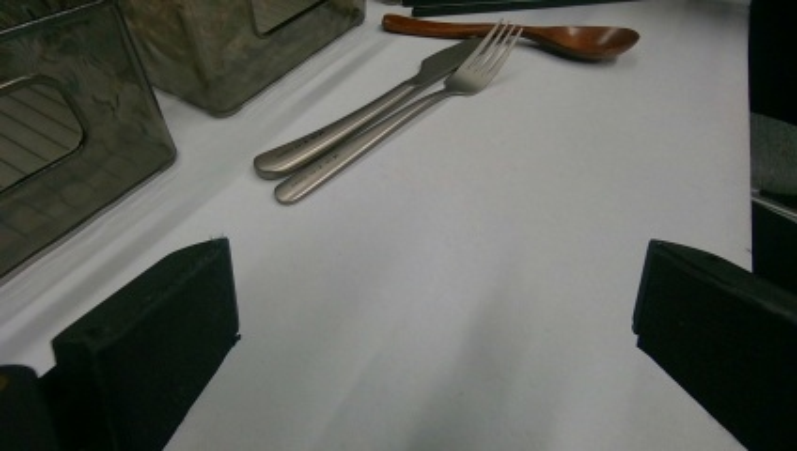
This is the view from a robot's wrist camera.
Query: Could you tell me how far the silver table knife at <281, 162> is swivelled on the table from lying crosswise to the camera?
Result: 50 deg
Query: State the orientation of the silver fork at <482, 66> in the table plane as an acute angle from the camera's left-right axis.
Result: 52 deg
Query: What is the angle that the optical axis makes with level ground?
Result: 52 deg
